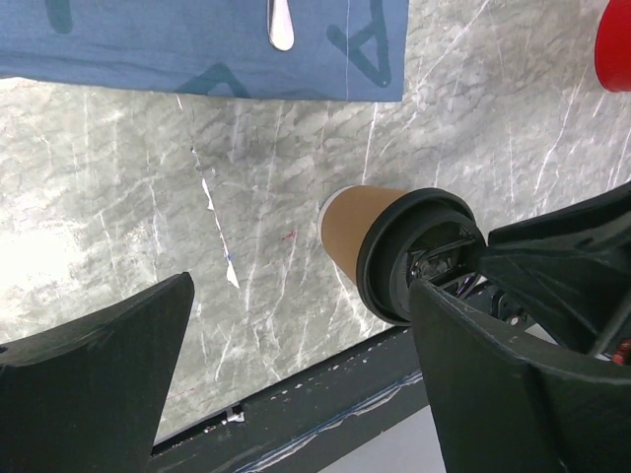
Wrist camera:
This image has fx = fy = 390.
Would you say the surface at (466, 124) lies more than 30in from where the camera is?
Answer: No.
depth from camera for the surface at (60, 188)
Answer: 8.9in.
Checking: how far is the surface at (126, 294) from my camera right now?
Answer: 10.3in.
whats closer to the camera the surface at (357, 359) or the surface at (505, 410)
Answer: The surface at (505, 410).
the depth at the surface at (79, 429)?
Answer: 3.1in.
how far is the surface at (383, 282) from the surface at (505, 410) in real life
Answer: 5.7in.
